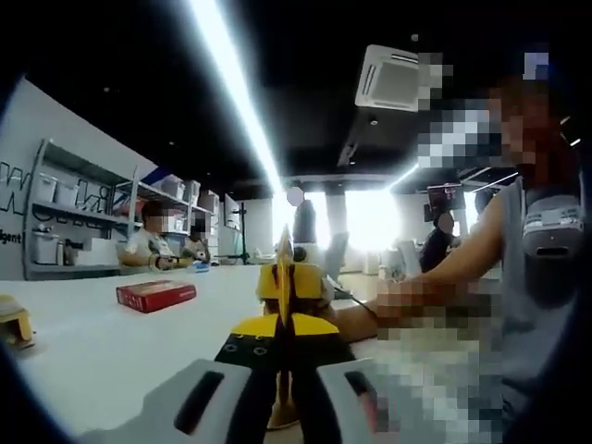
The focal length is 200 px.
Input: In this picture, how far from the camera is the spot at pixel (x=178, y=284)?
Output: 55.9 cm
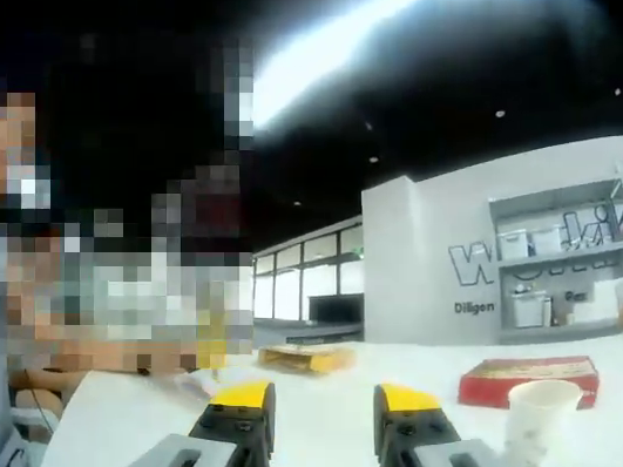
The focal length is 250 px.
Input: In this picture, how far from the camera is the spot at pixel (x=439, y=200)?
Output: 274.2 cm
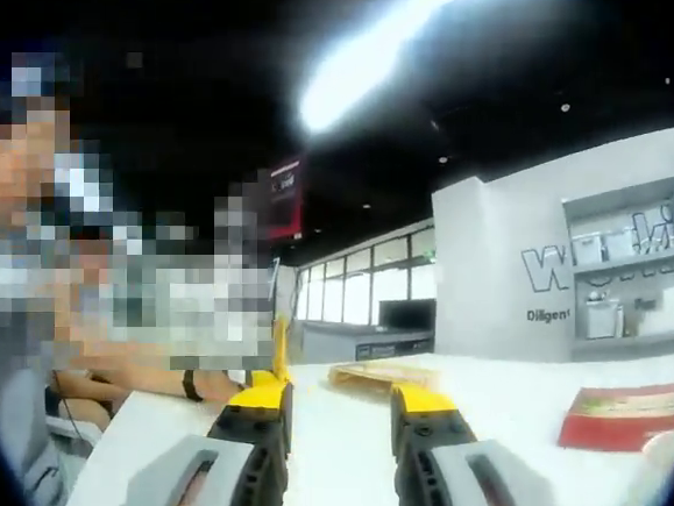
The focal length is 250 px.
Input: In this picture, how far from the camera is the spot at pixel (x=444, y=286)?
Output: 274.6 cm
